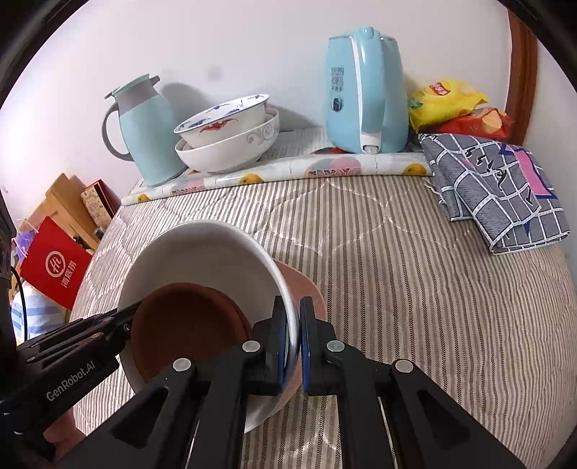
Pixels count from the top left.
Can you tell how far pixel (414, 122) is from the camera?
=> Roughly 30.2 cm.
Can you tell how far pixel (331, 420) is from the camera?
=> Roughly 14.3 cm.
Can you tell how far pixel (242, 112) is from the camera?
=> Roughly 27.7 cm.
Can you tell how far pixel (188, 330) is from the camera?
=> Roughly 11.0 cm.
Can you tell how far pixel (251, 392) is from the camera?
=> Roughly 6.4 cm.
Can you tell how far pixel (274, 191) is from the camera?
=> Roughly 32.1 cm.
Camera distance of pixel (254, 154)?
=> It's about 32.6 cm away.
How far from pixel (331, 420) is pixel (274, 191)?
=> About 29.5 cm apart.
